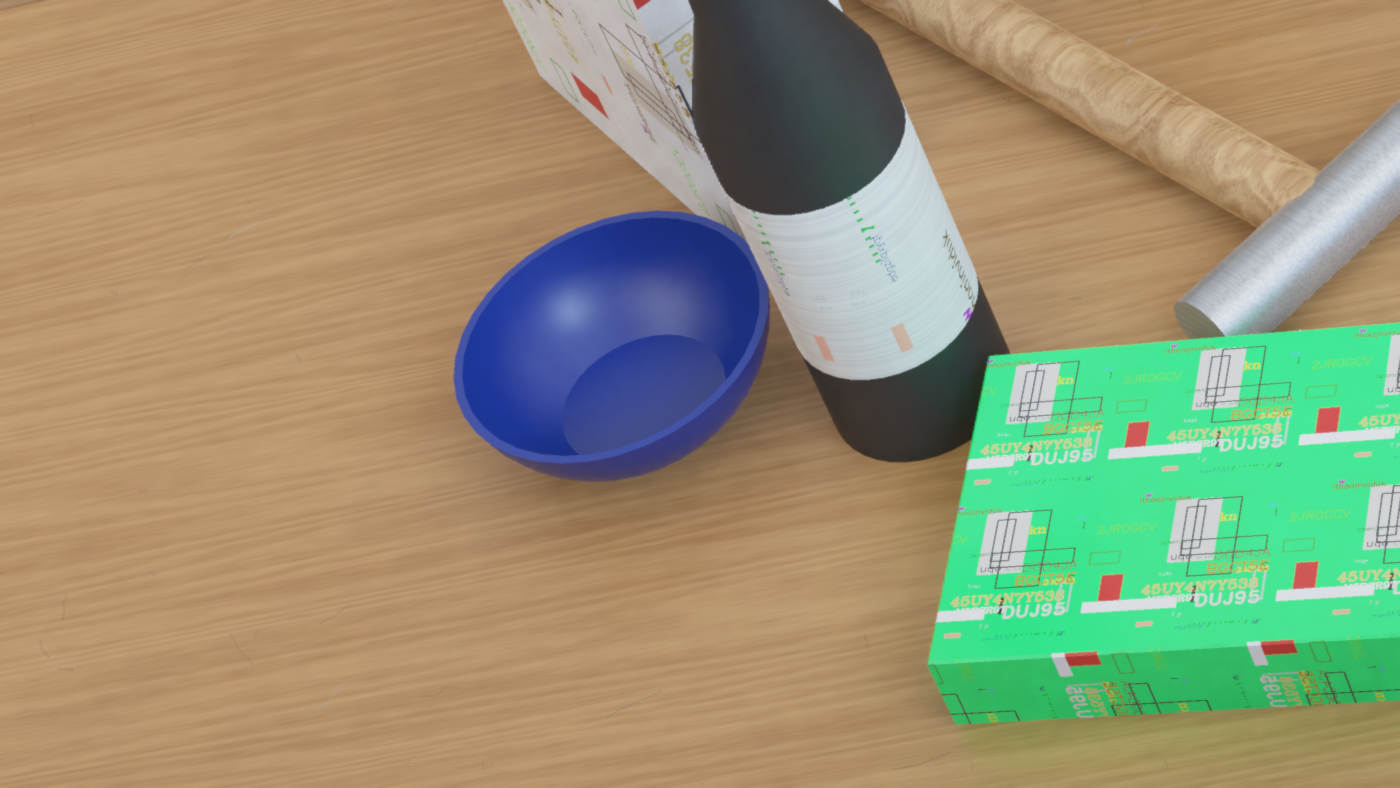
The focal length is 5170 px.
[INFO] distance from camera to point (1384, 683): 1.48 m.
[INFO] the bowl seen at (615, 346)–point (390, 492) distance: 0.09 m.
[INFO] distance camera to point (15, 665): 1.69 m.
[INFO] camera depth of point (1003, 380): 1.58 m.
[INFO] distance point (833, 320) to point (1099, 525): 0.11 m.
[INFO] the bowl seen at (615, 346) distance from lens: 1.69 m.
